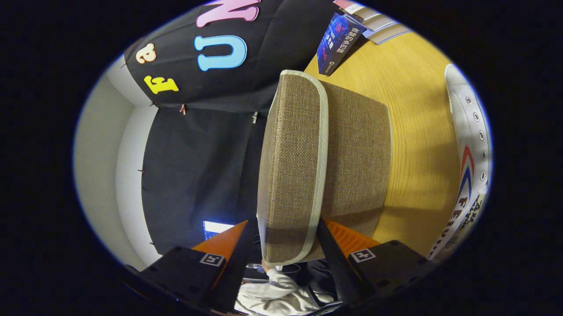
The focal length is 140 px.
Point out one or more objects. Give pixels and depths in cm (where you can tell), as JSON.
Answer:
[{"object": "white lace-up shoe", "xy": [470, 154]}, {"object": "yellow wooden table", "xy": [418, 131]}, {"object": "brown woven-fabric lid", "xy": [292, 166], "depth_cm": 12.4}, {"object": "matching storage box", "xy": [359, 162], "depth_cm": 15.7}]

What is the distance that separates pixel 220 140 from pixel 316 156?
3.665ft

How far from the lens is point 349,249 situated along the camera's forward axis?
79 mm

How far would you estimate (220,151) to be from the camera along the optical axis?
1.064 meters

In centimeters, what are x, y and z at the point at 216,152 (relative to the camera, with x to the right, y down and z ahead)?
(-55.5, -10.8, 105.7)

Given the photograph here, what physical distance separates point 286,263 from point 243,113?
4.080 ft

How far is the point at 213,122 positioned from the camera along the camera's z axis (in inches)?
42.42

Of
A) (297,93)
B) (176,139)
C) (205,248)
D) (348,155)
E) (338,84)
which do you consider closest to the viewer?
(205,248)

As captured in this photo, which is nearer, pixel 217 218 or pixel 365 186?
pixel 365 186

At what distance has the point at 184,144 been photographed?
1003 mm

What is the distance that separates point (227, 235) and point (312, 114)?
146 millimetres

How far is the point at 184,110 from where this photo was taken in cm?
102.0

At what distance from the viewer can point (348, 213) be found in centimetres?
15.7

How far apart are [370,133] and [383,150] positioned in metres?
0.039

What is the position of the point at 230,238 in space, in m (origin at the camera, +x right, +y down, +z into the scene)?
(-0.046, 0.071, 0.098)

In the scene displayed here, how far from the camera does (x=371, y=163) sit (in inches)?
6.41

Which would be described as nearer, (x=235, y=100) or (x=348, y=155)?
(x=348, y=155)

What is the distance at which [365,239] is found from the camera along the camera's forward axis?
8.7cm
